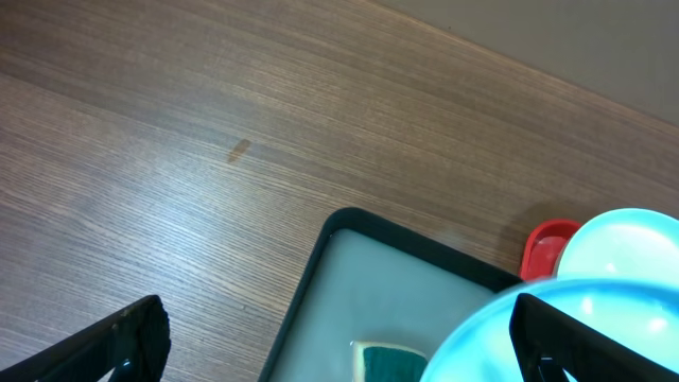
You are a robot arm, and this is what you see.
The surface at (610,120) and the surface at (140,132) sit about 53 cm from each other.
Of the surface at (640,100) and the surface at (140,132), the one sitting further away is the surface at (640,100).
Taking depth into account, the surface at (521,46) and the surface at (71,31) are 50 cm apart.
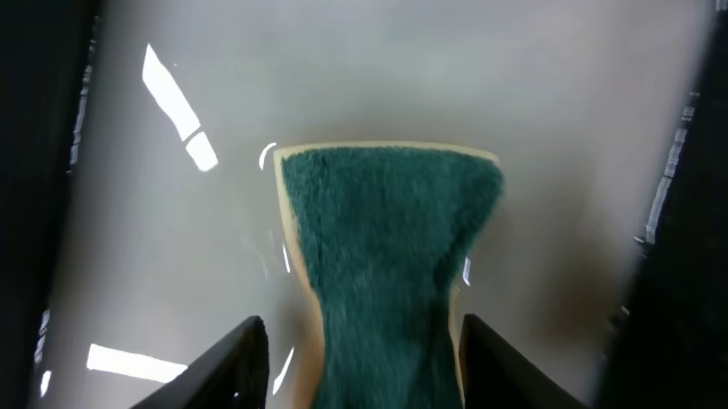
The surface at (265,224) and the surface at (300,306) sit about 3 cm from each other.
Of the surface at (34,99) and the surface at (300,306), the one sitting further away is the surface at (300,306).
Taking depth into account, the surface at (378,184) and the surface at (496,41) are 6 cm apart.
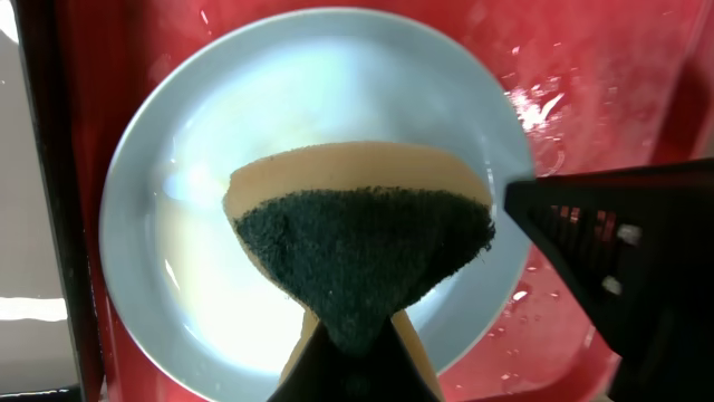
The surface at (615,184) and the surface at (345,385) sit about 11 cm from each other.
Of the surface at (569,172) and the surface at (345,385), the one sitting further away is the surface at (569,172).
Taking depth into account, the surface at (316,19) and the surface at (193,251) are 11 cm apart.
